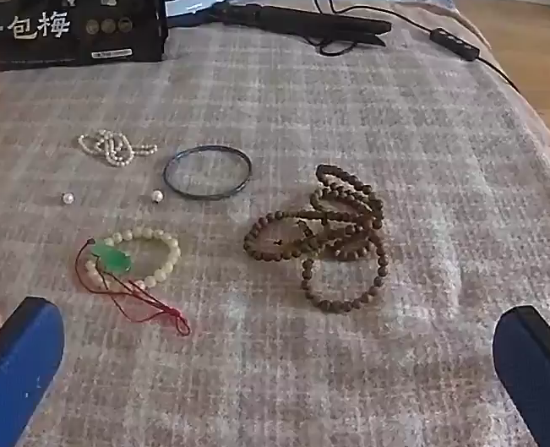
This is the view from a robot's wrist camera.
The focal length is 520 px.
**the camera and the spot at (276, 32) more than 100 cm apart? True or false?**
False

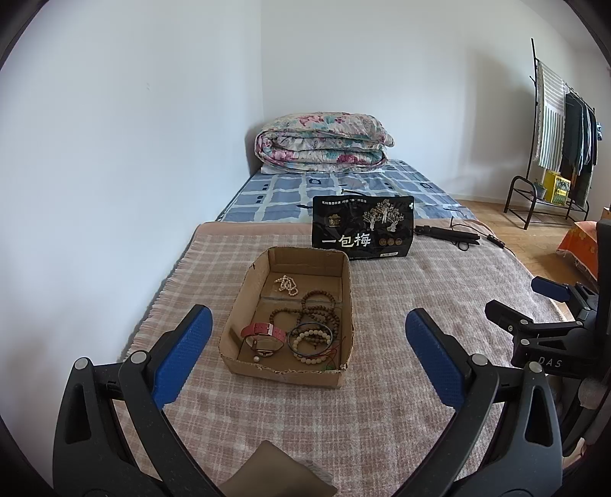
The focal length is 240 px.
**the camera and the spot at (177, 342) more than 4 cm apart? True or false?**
True

